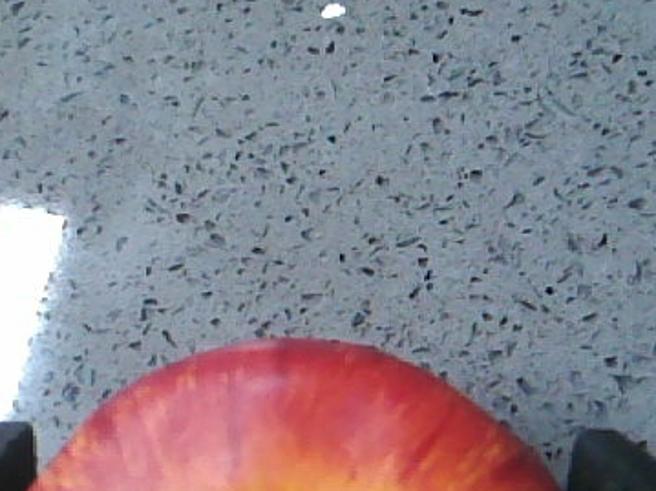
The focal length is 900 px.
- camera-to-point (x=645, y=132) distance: 170 millimeters
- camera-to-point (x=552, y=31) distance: 179 millimeters
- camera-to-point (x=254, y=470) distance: 88 millimeters
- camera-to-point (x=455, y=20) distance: 181 millimeters
